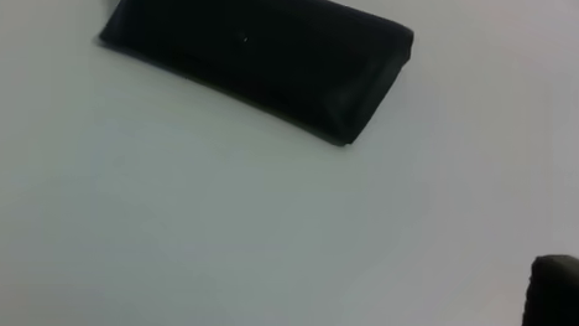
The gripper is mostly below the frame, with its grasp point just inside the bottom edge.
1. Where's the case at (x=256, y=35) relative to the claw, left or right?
right
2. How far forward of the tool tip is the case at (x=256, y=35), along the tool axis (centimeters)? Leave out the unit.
28.9
